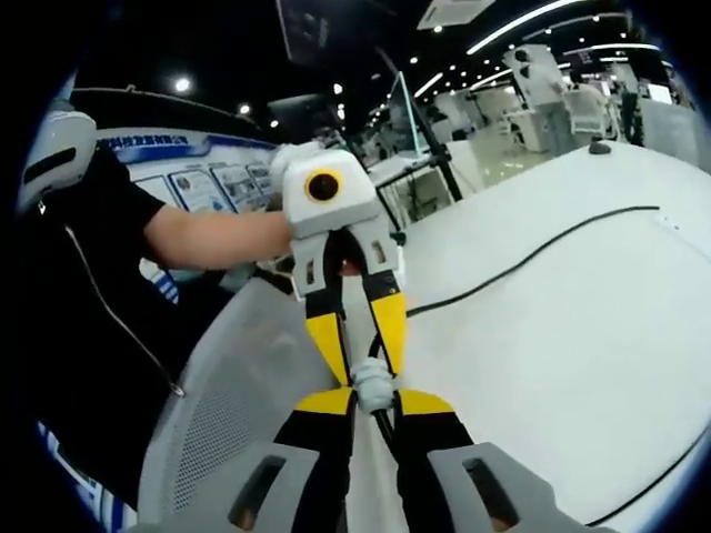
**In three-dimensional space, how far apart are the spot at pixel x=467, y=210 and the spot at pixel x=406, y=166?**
approx 192mm

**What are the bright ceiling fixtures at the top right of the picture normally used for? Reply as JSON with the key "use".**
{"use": "lighting the room"}

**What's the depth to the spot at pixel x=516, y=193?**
It's roughly 459mm from the lens.

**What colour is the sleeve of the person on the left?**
Black

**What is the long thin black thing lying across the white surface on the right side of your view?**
A black cable

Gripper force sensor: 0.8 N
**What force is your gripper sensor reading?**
The gripper force sensor reads 0.8 N.

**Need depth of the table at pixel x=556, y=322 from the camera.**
That's 186mm.

